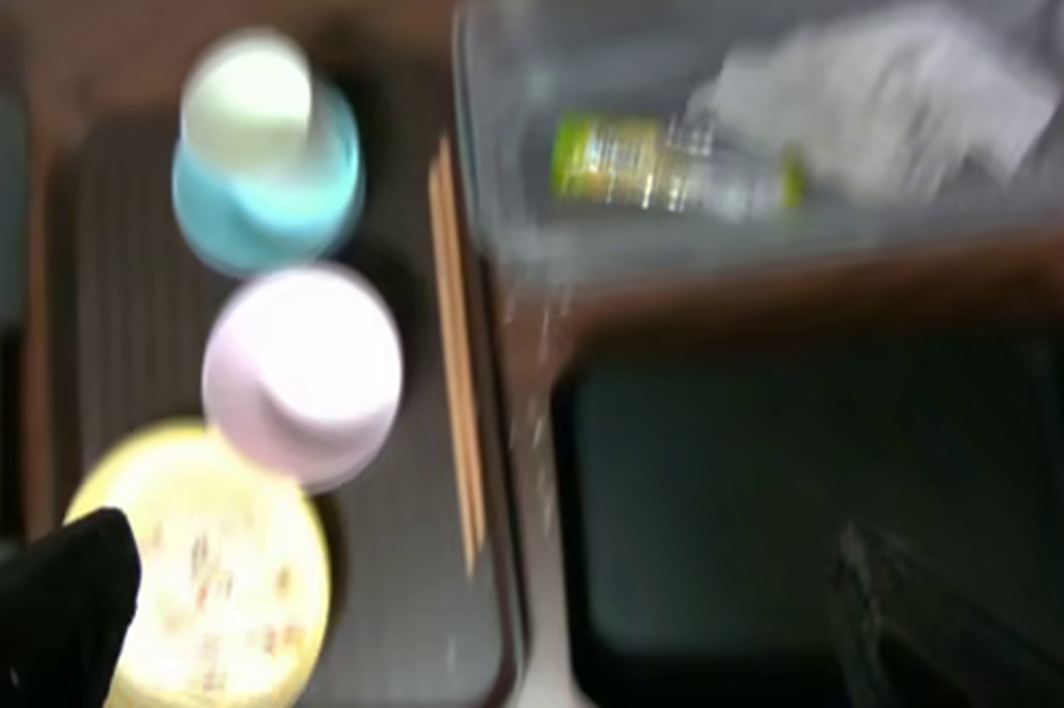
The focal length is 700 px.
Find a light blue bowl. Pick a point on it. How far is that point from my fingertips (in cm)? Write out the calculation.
Where the fingertips would meet: at (471, 573), depth ≈ 9.5 cm
Light blue bowl: at (260, 225), depth ≈ 44.8 cm
Forward = object depth - fingertip depth = 44.8 - 9.5 = 35.3 cm
Right of the fingertips ≈ -13.6 cm
Down from the fingertips ≈ -9.3 cm
Straight-line distance = √(forward² + right² + down²) = √(35.3² + (-13.6)² + (-9.3)²) = 39.0 cm
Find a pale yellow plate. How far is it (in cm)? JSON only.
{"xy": [169, 471], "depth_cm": 44.5}
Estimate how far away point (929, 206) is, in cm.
37.0
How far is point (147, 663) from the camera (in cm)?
43.2
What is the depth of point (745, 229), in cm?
38.1
